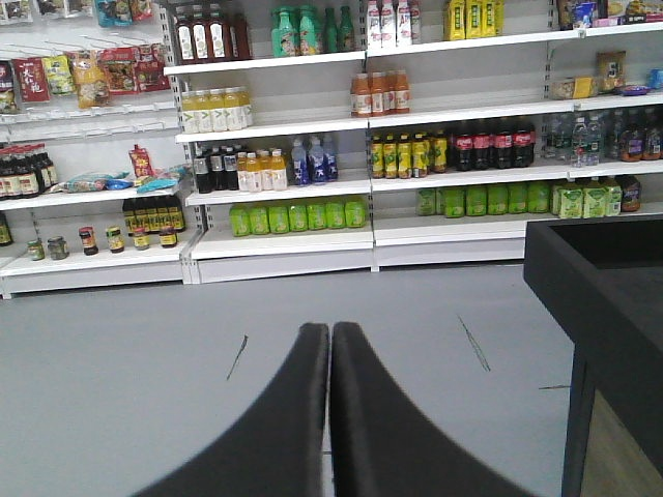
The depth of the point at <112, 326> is 217 centimeters.
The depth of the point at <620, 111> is 239 centimeters.
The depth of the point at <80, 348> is 202 centimeters.
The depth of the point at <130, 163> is 275 centimeters.
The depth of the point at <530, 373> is 165 centimeters.
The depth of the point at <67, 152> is 273 centimeters.
